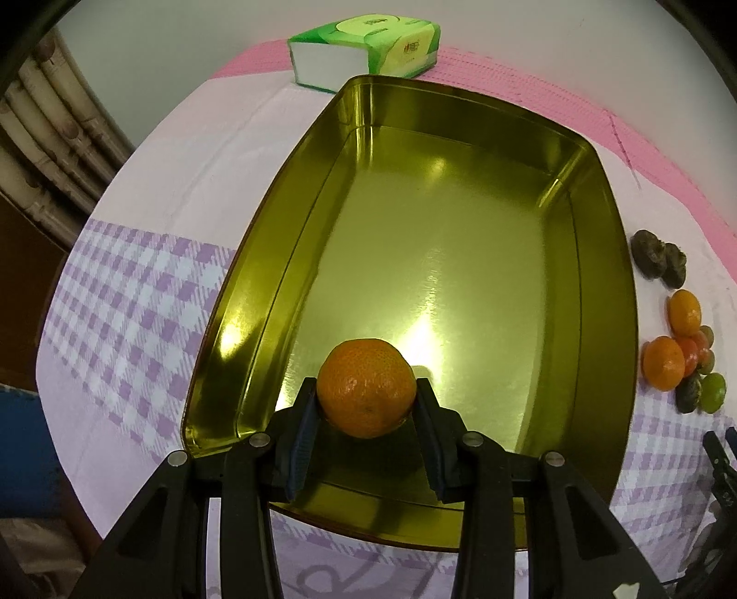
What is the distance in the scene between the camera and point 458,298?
0.468 feet

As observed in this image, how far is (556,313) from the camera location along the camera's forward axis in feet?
0.456

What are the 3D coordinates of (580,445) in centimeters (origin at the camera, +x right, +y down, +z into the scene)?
(11.8, 7.2, 11.1)

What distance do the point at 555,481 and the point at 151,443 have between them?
0.197 m

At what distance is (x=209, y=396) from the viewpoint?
0.101 m

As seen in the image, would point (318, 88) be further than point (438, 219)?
Yes

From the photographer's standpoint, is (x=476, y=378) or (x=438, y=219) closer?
(x=476, y=378)

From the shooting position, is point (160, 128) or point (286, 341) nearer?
point (286, 341)

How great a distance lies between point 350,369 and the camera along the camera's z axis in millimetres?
101

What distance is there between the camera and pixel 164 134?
0.704 feet

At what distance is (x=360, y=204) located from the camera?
0.161 m

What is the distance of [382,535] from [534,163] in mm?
245

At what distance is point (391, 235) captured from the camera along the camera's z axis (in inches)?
6.08

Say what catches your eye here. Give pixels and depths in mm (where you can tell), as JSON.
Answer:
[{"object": "orange mandarin", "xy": [366, 386], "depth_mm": 97}, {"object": "green tissue pack", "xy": [366, 48]}, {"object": "gold tin tray", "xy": [461, 193], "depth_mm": 163}]

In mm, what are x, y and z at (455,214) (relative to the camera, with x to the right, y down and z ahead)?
(53, -60, 158)

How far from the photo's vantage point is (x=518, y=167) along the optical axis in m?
0.171

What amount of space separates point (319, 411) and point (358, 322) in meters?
0.049

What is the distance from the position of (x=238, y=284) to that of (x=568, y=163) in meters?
0.231
